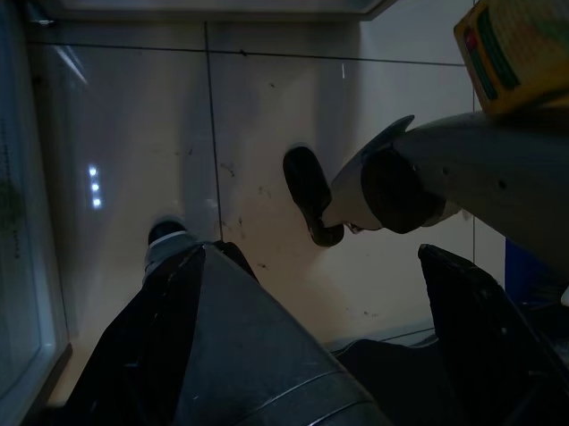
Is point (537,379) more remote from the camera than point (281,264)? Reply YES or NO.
NO.

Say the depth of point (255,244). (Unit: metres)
0.636 meters.

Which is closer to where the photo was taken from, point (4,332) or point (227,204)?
Point (4,332).

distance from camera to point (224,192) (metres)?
0.609 meters.

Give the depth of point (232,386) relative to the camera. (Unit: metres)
0.111 meters.

